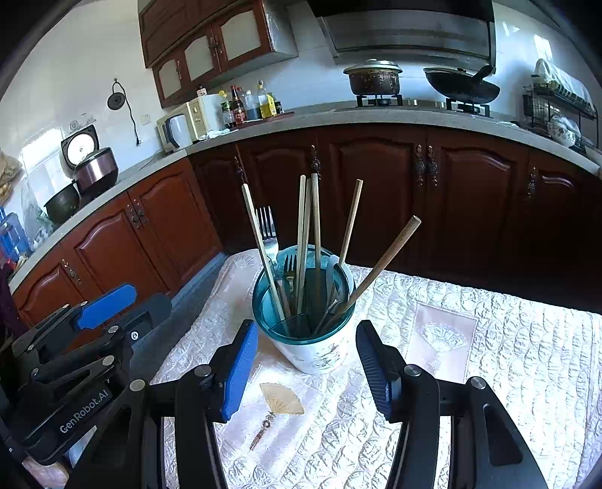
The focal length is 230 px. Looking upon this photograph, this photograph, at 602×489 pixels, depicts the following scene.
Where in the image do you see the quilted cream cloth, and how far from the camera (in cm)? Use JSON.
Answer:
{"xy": [489, 339], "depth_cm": 24.6}

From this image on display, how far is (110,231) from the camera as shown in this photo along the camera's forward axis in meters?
0.804

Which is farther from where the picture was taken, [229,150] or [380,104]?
[229,150]

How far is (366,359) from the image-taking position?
0.337 ft

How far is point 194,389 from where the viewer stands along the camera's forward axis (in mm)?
69

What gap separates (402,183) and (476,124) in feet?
1.197

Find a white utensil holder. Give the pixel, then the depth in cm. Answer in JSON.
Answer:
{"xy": [320, 356], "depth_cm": 25.3}

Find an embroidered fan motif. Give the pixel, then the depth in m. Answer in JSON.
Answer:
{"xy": [281, 399], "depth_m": 0.281}

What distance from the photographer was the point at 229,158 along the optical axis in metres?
1.003

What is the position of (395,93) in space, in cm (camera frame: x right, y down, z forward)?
(38.8, -72.9, 71.5)

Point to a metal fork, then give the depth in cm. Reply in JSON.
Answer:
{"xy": [268, 230], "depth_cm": 28.9}

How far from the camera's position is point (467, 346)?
0.858ft

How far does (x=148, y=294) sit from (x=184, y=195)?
1.919 ft

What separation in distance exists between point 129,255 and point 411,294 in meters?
1.198

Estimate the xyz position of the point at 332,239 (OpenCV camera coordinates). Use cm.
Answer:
(13.6, -12.9, 107.4)

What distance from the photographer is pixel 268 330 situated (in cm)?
24.4

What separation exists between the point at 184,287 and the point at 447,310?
137.0 centimetres

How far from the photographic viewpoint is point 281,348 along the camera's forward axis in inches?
10.09

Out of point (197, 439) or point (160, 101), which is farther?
point (160, 101)

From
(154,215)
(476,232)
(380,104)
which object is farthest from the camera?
(154,215)

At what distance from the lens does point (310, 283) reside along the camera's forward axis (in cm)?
30.4
